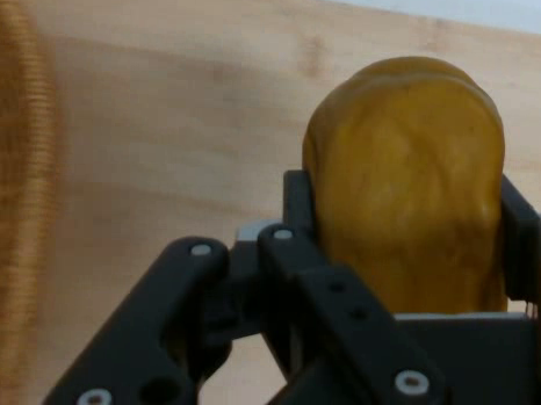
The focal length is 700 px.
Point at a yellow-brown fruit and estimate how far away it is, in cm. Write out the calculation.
Location: (403, 149)
Opposite edges: (313, 185), (499, 184)
Size in the image = sqrt((499 - 313)**2 + (185 - 184)**2) = 186 px
Physical size ~ 4.4 cm
Depth = focal length * physical size / size in the image = 700 * 4.4 / 186 = 16.6 cm
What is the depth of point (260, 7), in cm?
38.5
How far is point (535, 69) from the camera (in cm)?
38.8
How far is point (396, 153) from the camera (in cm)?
16.3
